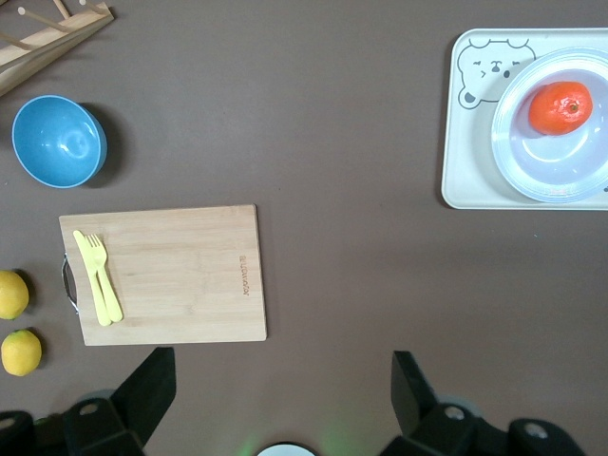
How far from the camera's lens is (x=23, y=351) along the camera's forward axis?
639 mm

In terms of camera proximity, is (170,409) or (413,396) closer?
(413,396)

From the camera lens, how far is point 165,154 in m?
0.594

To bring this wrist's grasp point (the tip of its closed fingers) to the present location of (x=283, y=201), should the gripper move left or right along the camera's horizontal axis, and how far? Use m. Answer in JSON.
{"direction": "left", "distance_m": 0.028}

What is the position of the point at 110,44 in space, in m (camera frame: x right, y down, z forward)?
(-0.302, -0.289, 0.562)

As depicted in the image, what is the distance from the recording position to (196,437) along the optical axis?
0.704m

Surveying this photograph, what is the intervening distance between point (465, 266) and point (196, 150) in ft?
1.584

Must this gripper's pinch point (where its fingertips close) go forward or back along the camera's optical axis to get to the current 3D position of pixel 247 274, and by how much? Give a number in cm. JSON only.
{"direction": "forward", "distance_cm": 45.4}

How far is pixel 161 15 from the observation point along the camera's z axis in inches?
21.68

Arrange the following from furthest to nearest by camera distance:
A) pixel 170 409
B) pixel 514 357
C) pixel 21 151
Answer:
pixel 170 409
pixel 514 357
pixel 21 151

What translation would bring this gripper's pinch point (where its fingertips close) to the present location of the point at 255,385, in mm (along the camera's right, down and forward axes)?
(-85, 220, 512)

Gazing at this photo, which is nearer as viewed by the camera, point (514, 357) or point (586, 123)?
point (586, 123)

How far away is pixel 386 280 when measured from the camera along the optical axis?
626 millimetres

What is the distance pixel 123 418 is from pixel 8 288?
665 mm

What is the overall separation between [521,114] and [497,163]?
0.269 ft

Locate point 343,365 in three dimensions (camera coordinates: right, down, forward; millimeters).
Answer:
(66, 240, 662)

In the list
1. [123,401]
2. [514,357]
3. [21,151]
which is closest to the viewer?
[123,401]

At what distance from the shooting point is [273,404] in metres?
0.683

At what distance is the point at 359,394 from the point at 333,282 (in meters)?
0.222

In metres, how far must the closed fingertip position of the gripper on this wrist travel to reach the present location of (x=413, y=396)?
0.066

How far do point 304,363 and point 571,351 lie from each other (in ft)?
1.542

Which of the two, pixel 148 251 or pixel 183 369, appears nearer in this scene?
pixel 148 251

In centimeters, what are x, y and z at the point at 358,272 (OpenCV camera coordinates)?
(8.7, 6.8, 62.5)

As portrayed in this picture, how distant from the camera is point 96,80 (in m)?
0.574

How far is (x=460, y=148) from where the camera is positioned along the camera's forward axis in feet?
1.888

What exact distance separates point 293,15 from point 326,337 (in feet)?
1.718

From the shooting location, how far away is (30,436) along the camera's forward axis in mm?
101
